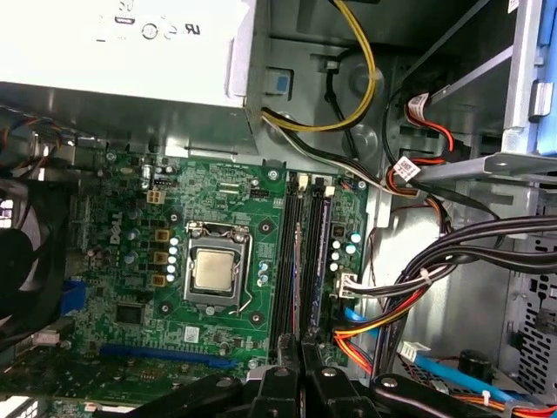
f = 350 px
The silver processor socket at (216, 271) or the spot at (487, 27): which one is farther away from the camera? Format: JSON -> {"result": "silver processor socket at (216, 271)"}
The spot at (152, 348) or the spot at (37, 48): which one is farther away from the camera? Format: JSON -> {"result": "spot at (152, 348)"}
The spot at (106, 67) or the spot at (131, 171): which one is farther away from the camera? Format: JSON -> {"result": "spot at (131, 171)"}
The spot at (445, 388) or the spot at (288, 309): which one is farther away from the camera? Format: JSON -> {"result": "spot at (288, 309)"}
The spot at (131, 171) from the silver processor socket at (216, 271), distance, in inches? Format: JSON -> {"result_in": 4.2}
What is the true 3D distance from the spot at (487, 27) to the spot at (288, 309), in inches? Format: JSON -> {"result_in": 8.9}
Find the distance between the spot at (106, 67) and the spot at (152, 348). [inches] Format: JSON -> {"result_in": 8.9}
